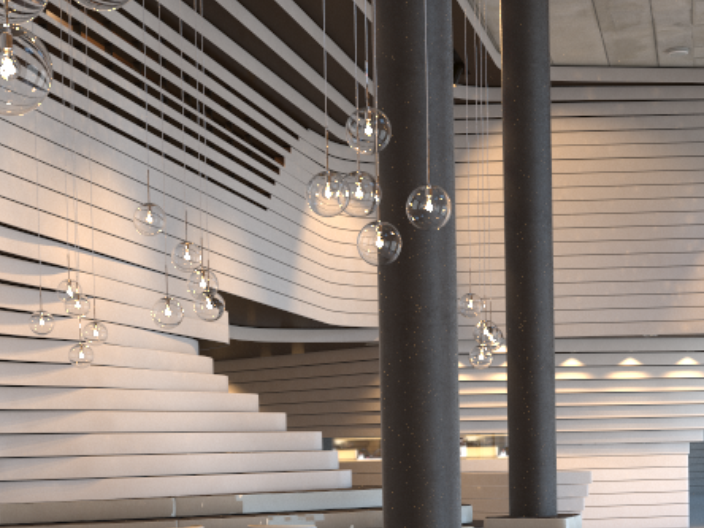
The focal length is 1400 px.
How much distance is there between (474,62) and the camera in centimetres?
1777

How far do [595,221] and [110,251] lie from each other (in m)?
9.00

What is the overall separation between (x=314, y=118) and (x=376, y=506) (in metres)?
6.36

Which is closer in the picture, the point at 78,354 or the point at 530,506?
the point at 78,354

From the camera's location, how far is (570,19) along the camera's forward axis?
662 inches

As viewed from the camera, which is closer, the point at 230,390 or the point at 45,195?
the point at 45,195

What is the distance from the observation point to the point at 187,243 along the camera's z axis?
304 inches

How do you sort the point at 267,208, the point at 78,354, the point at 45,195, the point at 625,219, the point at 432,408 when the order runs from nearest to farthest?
the point at 432,408
the point at 78,354
the point at 45,195
the point at 267,208
the point at 625,219

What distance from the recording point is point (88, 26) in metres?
11.7

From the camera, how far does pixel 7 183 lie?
999 cm

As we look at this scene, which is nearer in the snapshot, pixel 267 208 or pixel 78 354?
pixel 78 354

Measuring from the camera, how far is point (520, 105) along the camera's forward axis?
11.0m

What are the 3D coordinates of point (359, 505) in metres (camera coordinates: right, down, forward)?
(0.06, 2.11, 12.20)

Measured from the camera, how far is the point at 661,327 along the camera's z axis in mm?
18736

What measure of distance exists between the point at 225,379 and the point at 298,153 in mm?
4938

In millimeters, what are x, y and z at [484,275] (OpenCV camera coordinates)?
(1764, 159, 18886)

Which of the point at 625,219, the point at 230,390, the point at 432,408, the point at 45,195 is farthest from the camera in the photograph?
the point at 230,390

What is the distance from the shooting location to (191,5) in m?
13.6

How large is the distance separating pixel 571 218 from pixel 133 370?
29.0 ft

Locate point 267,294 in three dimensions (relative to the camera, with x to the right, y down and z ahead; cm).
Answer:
(-94, 34, 1564)

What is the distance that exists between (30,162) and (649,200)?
10.6 meters

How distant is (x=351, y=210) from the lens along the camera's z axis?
531 cm

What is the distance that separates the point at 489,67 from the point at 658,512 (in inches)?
270
